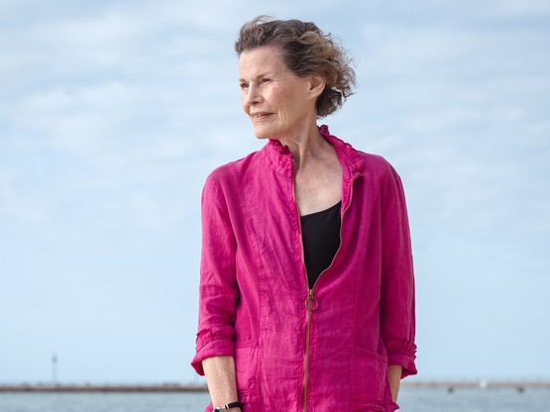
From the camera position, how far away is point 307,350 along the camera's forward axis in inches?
114

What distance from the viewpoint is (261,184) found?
314 centimetres

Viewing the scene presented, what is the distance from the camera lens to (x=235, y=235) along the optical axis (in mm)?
3077

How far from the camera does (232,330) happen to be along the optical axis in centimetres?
303

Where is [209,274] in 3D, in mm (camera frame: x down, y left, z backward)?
(197, 187, -3073)

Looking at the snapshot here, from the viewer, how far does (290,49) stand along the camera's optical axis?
9.92 feet

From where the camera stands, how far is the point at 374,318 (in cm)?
303

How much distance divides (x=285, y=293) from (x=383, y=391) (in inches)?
15.1

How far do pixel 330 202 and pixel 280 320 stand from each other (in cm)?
38

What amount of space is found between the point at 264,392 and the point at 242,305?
26 centimetres

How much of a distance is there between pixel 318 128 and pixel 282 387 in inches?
31.5

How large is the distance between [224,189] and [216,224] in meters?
0.10

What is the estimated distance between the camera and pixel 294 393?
2898 millimetres

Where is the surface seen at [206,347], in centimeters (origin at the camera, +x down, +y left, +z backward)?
(39, 19, -300)

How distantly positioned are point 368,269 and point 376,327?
6.4 inches

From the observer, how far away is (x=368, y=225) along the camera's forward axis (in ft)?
10.00

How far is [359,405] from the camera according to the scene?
2903 mm

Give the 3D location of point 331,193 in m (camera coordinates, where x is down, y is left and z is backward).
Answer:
(-0.04, -0.16, -3.09)
